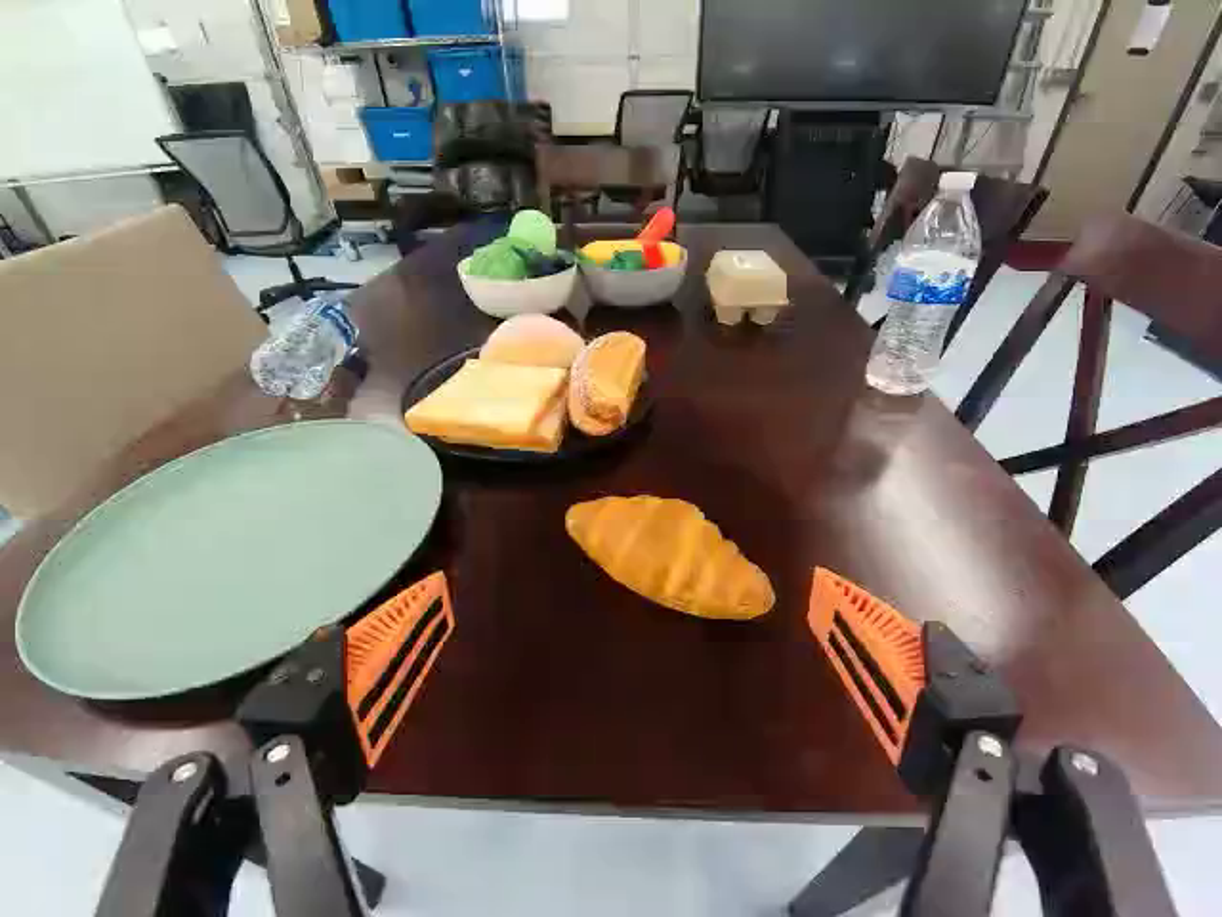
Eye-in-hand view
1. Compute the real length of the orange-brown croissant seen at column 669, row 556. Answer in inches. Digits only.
5.4
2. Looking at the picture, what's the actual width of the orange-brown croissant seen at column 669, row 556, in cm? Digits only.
6.3
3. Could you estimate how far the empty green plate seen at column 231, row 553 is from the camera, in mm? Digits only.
311
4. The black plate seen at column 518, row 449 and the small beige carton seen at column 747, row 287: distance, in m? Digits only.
0.390
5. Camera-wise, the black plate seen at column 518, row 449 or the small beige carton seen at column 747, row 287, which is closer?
black plate
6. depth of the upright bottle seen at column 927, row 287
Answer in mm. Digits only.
410
